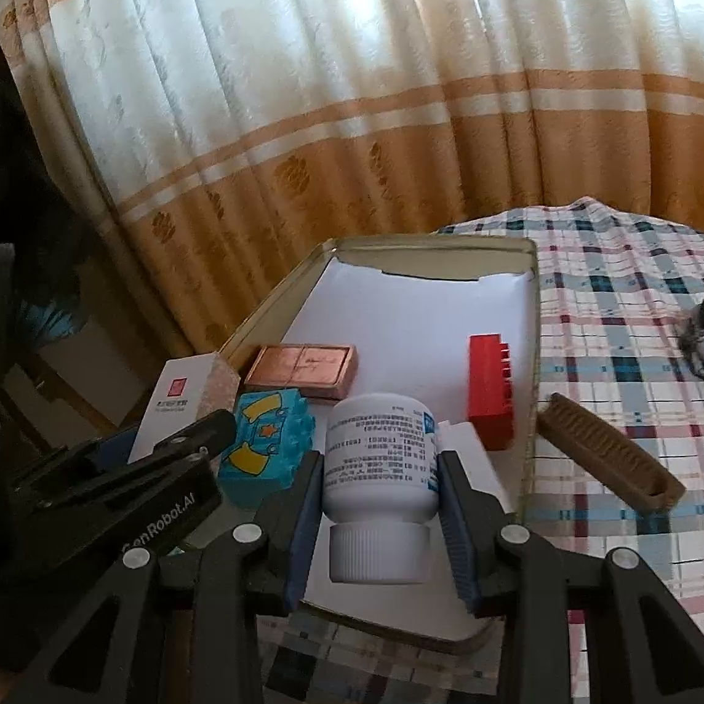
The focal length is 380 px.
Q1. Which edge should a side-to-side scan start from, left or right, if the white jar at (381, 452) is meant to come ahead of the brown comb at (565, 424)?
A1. left

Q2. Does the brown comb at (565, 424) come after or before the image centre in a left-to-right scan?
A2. after

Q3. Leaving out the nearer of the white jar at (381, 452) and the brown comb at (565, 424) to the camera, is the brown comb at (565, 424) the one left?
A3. yes

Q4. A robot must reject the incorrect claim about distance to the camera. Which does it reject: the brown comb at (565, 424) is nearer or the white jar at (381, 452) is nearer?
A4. the brown comb is nearer

